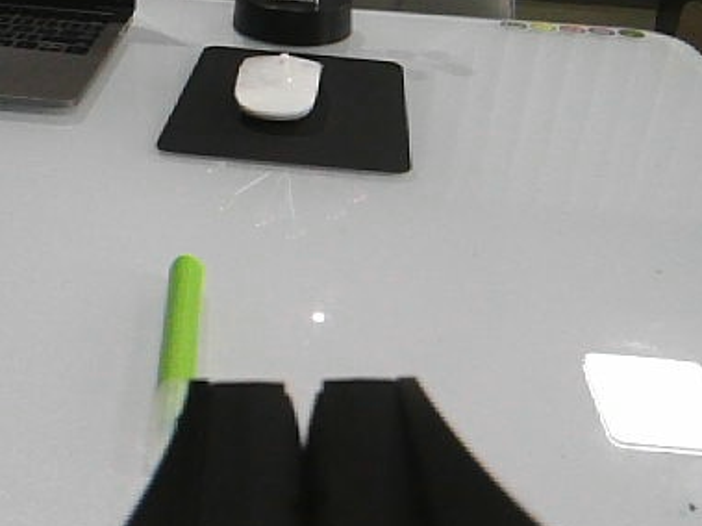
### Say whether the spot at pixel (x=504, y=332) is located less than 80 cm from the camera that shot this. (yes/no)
yes

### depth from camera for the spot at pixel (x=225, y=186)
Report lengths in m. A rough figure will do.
0.54

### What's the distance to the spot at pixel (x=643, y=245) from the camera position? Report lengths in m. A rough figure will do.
0.53

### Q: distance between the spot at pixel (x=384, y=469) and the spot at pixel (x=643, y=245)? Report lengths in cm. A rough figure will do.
46

